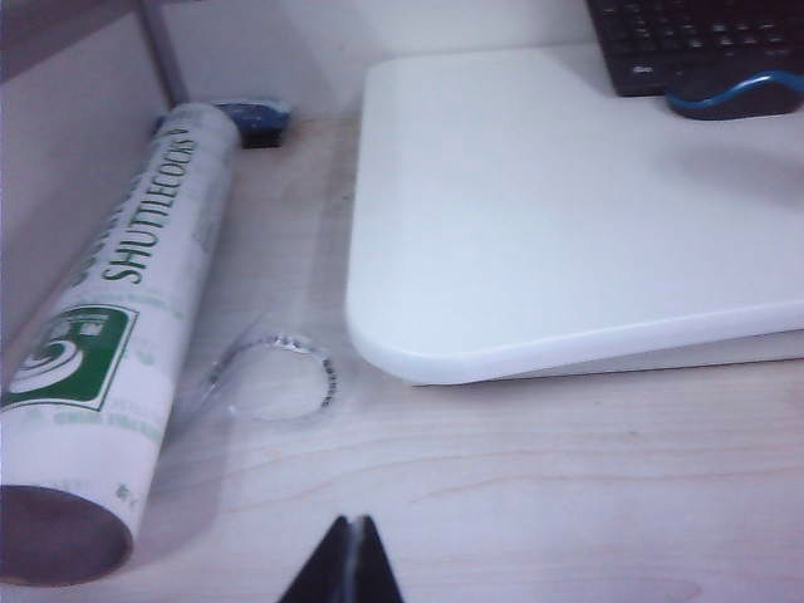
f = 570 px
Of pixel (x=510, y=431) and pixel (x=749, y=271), pixel (x=749, y=271) is higher.
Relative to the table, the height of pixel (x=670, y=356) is 1.8cm.
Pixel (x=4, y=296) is 2.1cm above the table.
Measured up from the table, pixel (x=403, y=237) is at 5.6cm.
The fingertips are 13.0cm off the table.
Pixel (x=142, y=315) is 5.2cm above the table.
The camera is 21.8cm above the table.
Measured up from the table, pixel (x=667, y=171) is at 5.5cm.
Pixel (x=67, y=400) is 6.2cm above the table.
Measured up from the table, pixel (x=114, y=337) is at 5.7cm.
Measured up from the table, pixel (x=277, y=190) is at 0.0cm.
